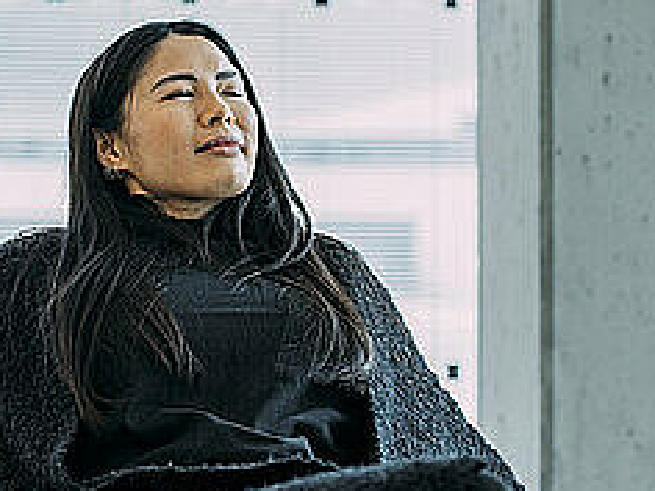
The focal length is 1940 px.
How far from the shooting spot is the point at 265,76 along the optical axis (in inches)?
138

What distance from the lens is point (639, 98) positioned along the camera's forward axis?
11.0ft

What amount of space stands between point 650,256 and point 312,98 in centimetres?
66

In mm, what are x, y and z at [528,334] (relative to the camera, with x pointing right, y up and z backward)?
(340, -151, -3353)

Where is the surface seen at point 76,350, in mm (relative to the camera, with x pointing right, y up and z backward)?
(-303, -128, -2333)

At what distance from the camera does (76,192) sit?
2539mm

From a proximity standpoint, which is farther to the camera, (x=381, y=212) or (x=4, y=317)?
(x=381, y=212)

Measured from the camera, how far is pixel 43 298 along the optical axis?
7.91 feet

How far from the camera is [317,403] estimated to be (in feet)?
8.07

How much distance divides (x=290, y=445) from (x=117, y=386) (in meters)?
0.23

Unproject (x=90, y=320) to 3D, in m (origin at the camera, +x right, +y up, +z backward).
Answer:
(-0.29, -0.09, -2.36)

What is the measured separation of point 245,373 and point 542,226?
3.40 feet

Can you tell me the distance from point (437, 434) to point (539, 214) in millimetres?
865

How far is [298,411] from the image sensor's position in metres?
2.43

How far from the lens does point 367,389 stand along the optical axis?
245 cm

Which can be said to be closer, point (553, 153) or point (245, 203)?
point (245, 203)

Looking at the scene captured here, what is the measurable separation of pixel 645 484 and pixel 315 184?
78cm

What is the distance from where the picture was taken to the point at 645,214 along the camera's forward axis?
336 cm

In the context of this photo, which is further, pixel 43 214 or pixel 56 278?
pixel 43 214

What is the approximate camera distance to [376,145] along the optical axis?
3564 millimetres

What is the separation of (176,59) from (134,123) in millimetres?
105
